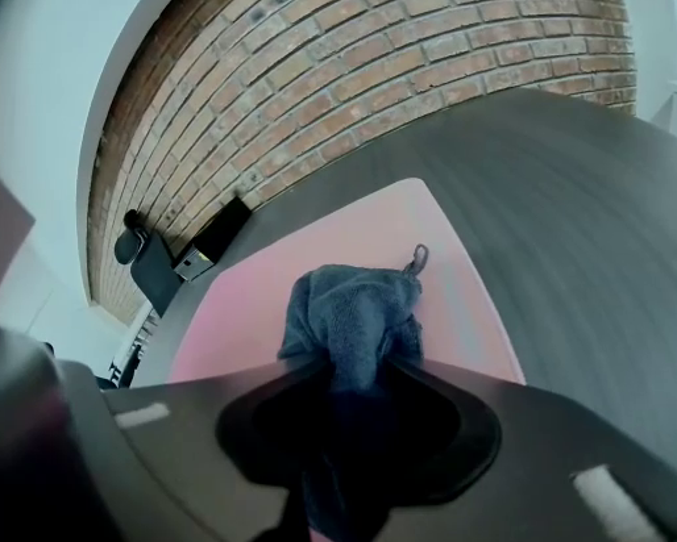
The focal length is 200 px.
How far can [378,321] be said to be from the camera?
0.098 meters

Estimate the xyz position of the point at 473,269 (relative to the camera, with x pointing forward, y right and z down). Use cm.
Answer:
(11.5, 8.9, 0.0)

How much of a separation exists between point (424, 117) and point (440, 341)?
52.8 cm

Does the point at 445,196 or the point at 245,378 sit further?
the point at 445,196

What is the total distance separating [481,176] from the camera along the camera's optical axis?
0.529ft

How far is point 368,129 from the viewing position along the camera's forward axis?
438 millimetres

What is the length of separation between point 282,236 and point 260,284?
10.9 cm

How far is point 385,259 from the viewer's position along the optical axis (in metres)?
0.167

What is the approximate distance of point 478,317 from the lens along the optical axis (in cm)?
9.6

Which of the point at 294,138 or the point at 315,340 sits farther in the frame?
the point at 294,138

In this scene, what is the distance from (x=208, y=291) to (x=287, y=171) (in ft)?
1.292

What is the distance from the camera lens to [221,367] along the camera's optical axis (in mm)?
206

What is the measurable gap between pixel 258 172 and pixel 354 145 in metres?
0.306

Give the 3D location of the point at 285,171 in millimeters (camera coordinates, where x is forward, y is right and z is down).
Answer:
(552, -165, -295)

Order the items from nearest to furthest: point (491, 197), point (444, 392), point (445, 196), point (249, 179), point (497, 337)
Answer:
point (444, 392) → point (497, 337) → point (491, 197) → point (445, 196) → point (249, 179)

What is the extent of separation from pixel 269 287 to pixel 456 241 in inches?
8.57

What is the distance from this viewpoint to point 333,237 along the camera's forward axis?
0.239 metres

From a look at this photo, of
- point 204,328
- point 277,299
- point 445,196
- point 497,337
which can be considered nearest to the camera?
point 497,337

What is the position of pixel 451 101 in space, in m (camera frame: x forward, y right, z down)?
(0.347, 0.271, -0.421)

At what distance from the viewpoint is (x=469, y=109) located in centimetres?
28.8

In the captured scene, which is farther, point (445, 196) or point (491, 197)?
point (445, 196)

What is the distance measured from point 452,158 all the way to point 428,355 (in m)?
0.244

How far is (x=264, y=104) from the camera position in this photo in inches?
16.23
